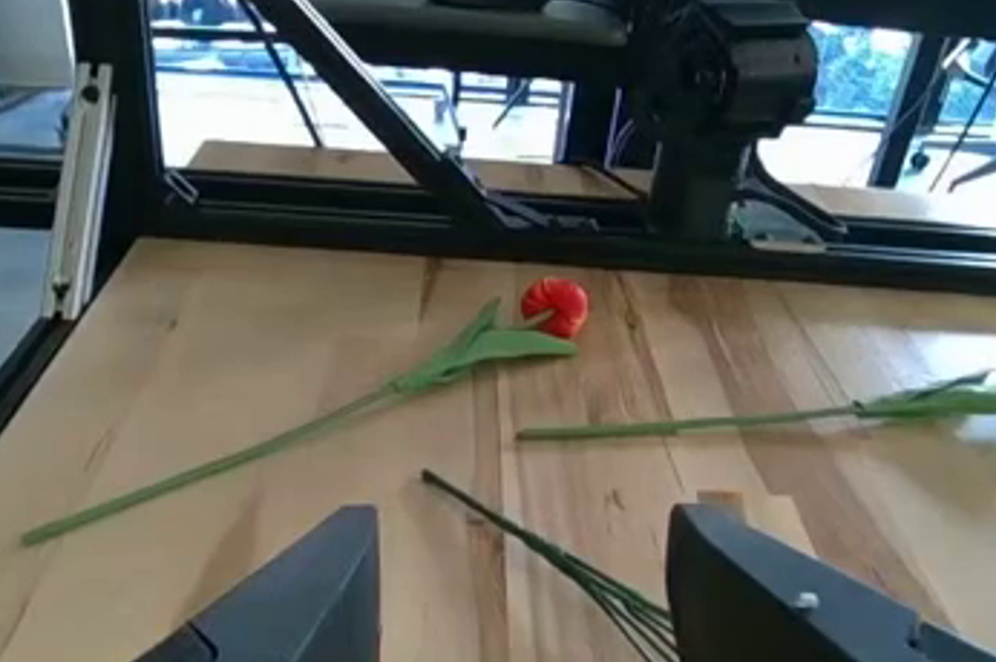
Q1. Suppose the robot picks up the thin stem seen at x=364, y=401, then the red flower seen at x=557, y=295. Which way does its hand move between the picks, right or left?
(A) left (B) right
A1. (B) right

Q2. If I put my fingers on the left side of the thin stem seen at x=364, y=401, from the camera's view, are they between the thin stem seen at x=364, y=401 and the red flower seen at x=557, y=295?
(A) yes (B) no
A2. (B) no

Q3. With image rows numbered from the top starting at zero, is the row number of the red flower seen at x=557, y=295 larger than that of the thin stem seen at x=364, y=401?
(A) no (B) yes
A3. (A) no

